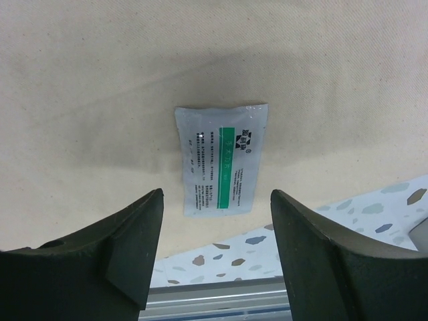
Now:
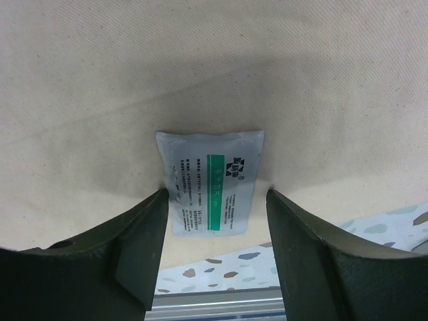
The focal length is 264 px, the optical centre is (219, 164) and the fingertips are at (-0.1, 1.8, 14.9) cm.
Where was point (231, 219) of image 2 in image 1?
[238, 195]
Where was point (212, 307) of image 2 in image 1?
[220, 302]
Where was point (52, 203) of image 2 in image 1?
[78, 181]
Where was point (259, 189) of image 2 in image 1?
[264, 163]
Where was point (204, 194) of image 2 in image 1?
[215, 168]
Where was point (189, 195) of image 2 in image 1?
[202, 169]
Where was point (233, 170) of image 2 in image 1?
[241, 142]
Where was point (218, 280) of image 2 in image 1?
[226, 269]
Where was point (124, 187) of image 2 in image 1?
[144, 164]
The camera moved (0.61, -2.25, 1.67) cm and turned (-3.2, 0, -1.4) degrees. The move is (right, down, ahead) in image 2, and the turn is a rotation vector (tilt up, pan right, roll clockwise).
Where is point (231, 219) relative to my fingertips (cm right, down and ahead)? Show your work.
Same point in image 1: (238, 195)
Lens distortion: small
Without the rotation = (238, 195) rotated by (3.2, 0, 1.4) degrees = (237, 181)
Parallax in y = 181 - 219 = -38 px
Pixels from centre = 181 - 164 = 17 px
Depth = (focal length × move down - pixels from centre × move ahead) / parallax = (264 × (-2.25) - 17 × 1.67) / (-38) = (-594 - 28.39) / (-38) = -622.39 / (-38) = 16.4 cm
Right of the camera = (x - centre x) × depth / focal length = (231 - 219) × 16.4 / 264 = 0.7 cm
Down from the camera = (y - centre y) × depth / focal length = (219 - 164) × 16.4 / 264 = 3.4 cm
Offset = (right, down, depth) - fingertips = (0.7, 3.4, 16.4) - (-0.1, 1.8, 14.9) = (0.8, 1.6, 1.5) cm
Would closing now pinch that exact spot? no
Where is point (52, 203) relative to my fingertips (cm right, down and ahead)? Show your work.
Same point in image 1: (78, 181)
Lens distortion: small
Without the rotation = (78, 181) rotated by (3.2, 0, 1.4) degrees = (78, 163)
Parallax in y = 163 - 203 = -40 px
Pixels from centre = 163 - 164 = -1 px
Depth = (focal length × move down - pixels from centre × move ahead) / parallax = (264 × (-2.25) - (-1) × 1.67) / (-40) = (-594 - (-1.67)) / (-40) = -592.33 / (-40) = 14.8 cm
Right of the camera = (x - centre x) × depth / focal length = (52 - 219) × 14.8 / 264 = -9.4 cm
Down from the camera = (y - centre y) × depth / focal length = (203 - 164) × 14.8 / 264 = 2.2 cm
Offset = (right, down, depth) - fingertips = (-9.4, 2.2, 14.8) - (-0.1, 1.8, 14.9) = (-9.3, 0.4, -0.1) cm
Would closing now pinch that exact spot? no
